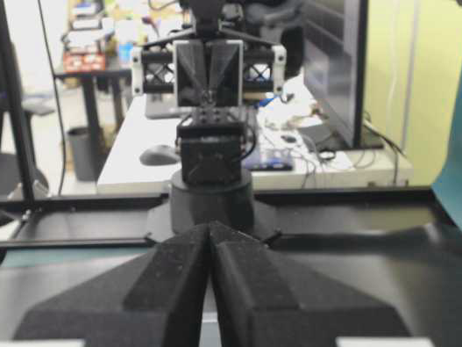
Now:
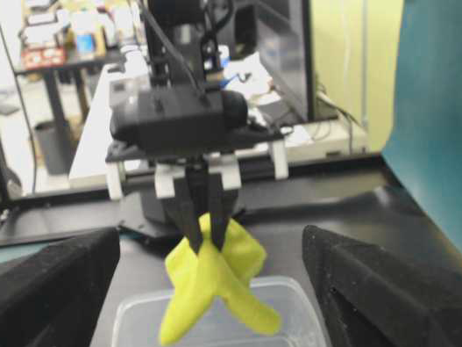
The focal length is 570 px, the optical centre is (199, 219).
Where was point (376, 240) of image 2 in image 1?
[425, 281]
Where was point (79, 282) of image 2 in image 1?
on the gripper
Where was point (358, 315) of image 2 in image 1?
on the gripper
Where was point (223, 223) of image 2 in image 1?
moved
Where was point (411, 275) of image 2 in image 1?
on the gripper
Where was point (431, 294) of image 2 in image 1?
on the gripper
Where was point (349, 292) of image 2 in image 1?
on the gripper
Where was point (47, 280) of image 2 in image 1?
on the gripper
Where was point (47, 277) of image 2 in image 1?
on the gripper
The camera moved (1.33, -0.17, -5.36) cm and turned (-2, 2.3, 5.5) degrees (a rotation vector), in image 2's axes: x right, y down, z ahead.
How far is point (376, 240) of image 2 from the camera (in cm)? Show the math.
Same point in image 1: (425, 281)
Lens distortion: small
Corrected for the turn = (425, 281) rotated by (2, -2.3, -5.5) degrees = (402, 240)
Shift in x = 402 - 376 = 26 px
Pixels from centre = 402 - 199 = 203 px
Depth = (focal length * move right - pixels from centre * move ahead) / shift = (570 * 1.33 - 203 * (-5.36)) / 26 = (758.1 - (-1088.08)) / 26 = 1846.18 / 26 = 71.0 cm
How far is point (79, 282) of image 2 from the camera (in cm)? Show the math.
Same point in image 1: it moves with the camera, so can't triangulate
Estimated depth ≈ 12.5 cm
